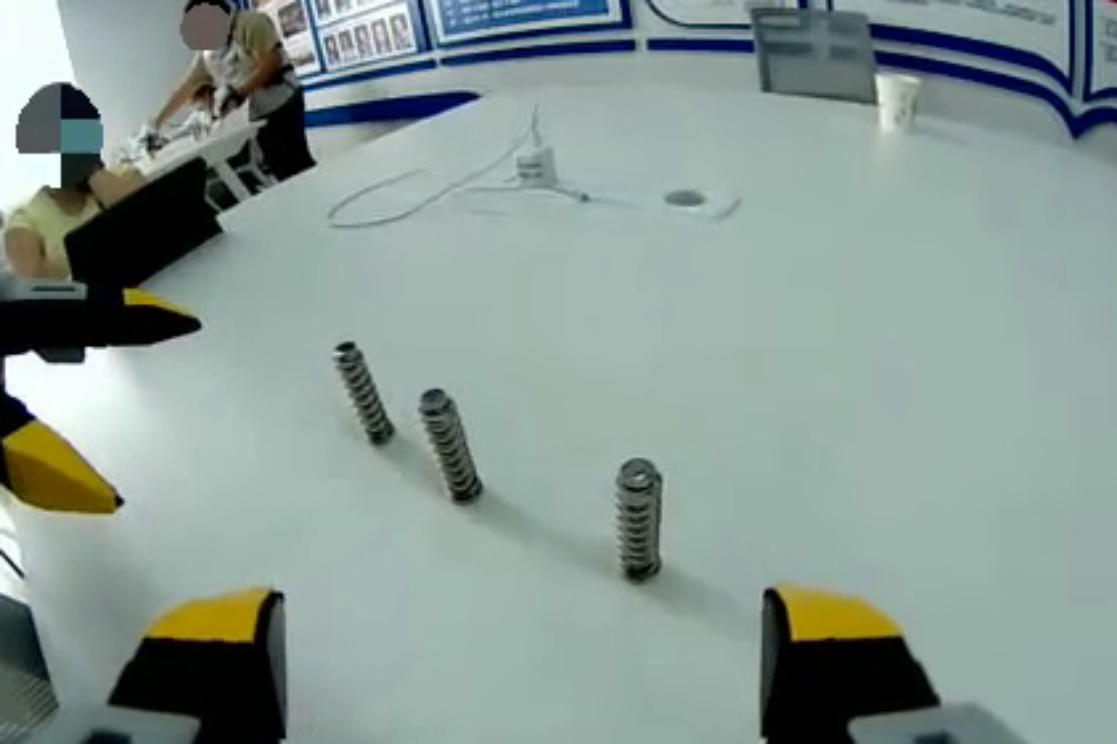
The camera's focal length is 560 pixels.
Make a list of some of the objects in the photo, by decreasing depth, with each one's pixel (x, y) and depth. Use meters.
- gray mesh chair: [819, 54], 1.470 m
- white paper cup: [895, 93], 0.613 m
- white power strip: [536, 157], 0.564 m
- metal spring: [356, 377], 0.267 m
- metal spring: [440, 419], 0.219 m
- metal spring: [639, 483], 0.169 m

